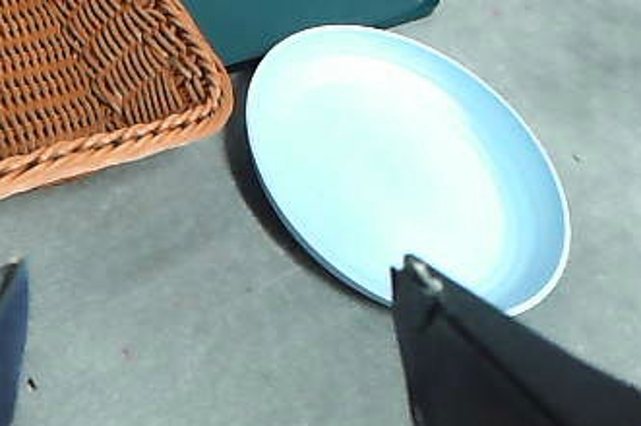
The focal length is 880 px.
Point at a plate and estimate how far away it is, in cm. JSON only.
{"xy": [390, 155], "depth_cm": 52.4}
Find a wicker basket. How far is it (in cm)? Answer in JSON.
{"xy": [107, 78], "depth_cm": 45.8}
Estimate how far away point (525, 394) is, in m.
0.090
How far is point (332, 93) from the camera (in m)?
0.541
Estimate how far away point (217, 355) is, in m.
0.400
